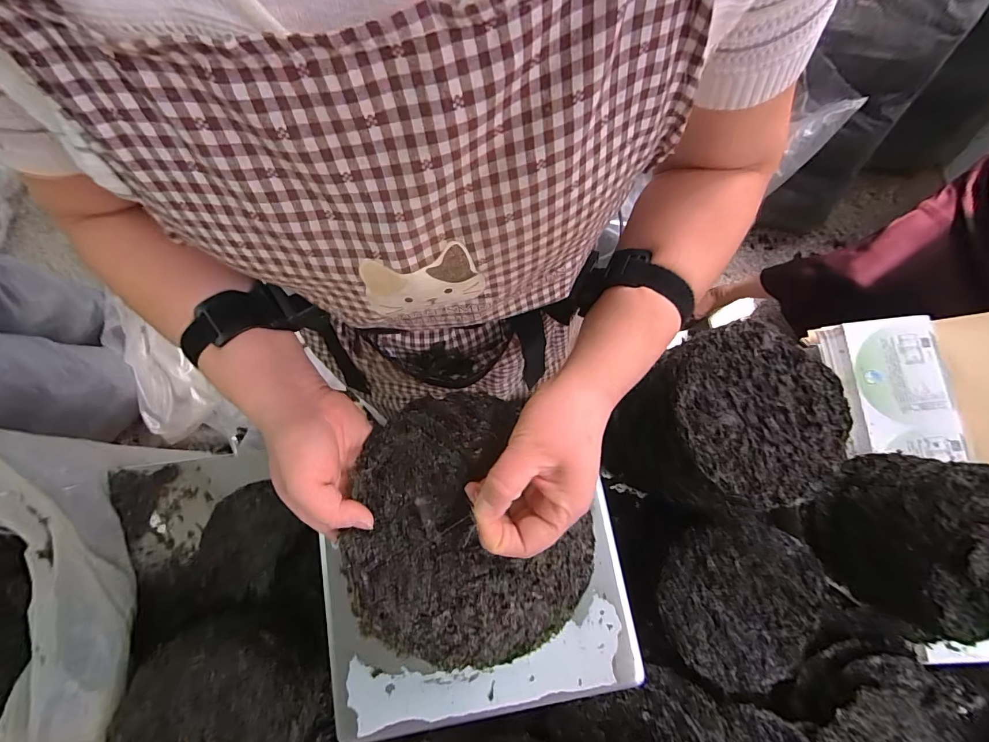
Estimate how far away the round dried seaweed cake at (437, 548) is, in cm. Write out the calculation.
Edges: (460, 394), (460, 670)
True span ≈ 21.8 cm
Span in the image = 670 − 394 = 276 px
Focal length ≈ 420 px
Depth = focal length × true span / span in the image = 420 × 21.8 / 276 = 33.2 cm
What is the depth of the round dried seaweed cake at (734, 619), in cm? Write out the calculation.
Edges: (656, 601), (832, 601)
True span ≈ 21.8 cm
Span in the image = 832 − 656 = 176 px
Depth = focal length × true span / span in the image = 420 × 21.8 / 176 = 52.0 cm
